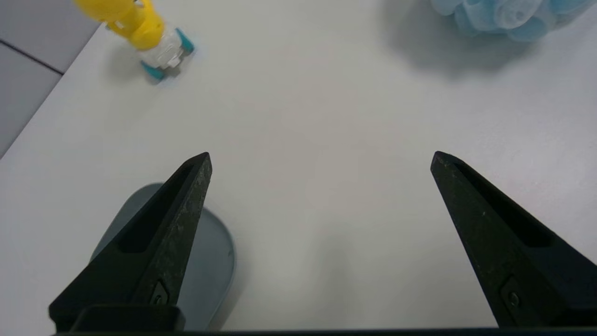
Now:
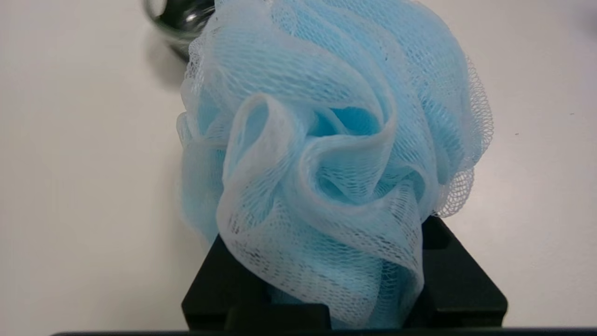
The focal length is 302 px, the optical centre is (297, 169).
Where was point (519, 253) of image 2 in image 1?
out of view
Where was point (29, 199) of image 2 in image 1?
[222, 51]
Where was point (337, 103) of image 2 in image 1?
out of view
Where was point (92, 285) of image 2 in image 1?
[264, 99]
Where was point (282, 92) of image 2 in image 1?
out of view
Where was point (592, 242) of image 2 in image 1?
out of view
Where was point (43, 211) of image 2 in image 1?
[231, 58]
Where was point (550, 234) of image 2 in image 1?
out of view
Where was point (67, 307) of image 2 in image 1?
[248, 112]
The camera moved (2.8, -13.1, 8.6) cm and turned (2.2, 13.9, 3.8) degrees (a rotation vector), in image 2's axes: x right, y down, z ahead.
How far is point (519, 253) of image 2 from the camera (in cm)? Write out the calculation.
Same point in image 1: out of view, so can't triangulate
Depth ≈ 18.8 cm
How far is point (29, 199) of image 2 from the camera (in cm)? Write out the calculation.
Same point in image 1: (222, 51)
Lens distortion: small
Corrected for the turn = (222, 51) rotated by (-2.2, -13.9, -3.8) degrees = (131, 61)
Parallax in y = 61 − 199 = -138 px
Pixels from centre = 61 − 169 = -108 px
Depth = (focal length × move down − pixels from centre × move ahead) ÷ parallax = (302 × (-13.1) − (-108) × 8.6) ÷ (-138) = (-3956.2 − (-928.8)) ÷ (-138) = -3027.4 ÷ (-138) = 21.9 cm
